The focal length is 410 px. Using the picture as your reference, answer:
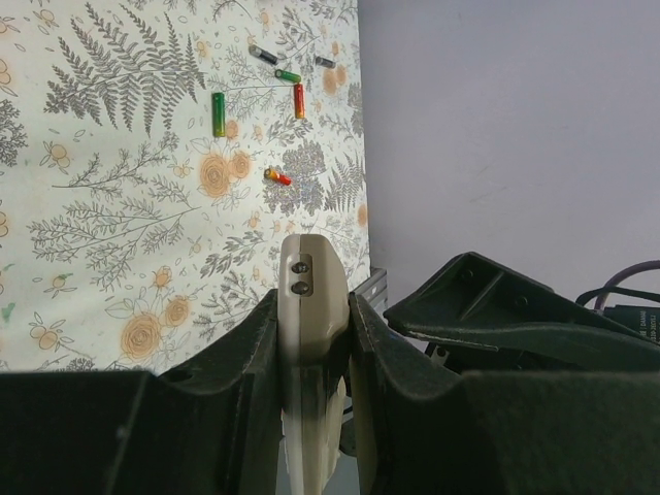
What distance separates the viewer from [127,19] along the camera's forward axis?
0.320 metres

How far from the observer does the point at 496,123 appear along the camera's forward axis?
2.130 feet

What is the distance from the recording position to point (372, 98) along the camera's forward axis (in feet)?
2.417

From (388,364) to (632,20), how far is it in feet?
2.260

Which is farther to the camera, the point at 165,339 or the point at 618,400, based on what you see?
the point at 165,339

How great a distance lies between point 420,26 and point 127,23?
0.507 meters

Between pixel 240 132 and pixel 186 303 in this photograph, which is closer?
pixel 186 303

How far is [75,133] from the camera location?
0.963 feet

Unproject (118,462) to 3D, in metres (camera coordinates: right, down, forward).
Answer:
(-0.017, 0.018, 0.034)

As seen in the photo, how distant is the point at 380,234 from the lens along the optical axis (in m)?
0.808

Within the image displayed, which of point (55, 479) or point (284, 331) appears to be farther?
point (284, 331)

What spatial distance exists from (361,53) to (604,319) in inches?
26.24

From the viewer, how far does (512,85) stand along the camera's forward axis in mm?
623

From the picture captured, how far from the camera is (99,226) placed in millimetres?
314

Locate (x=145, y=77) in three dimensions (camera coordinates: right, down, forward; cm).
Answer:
(-14.9, -14.7, 33.9)

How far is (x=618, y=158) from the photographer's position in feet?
1.904

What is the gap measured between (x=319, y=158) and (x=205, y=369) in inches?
21.11
